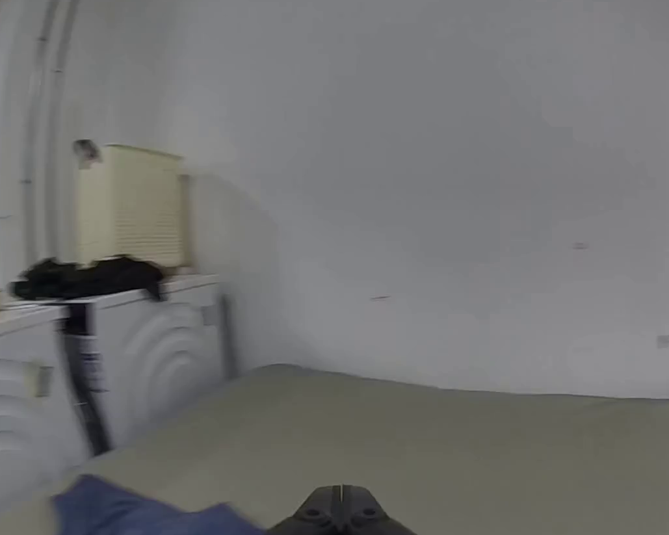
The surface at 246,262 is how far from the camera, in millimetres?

1422 mm

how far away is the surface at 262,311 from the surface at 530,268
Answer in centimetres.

97.3 cm

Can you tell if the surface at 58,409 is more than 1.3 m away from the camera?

No

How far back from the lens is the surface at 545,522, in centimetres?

42.4 cm

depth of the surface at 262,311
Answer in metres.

1.409 m

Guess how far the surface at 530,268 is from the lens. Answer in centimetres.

104.7 cm

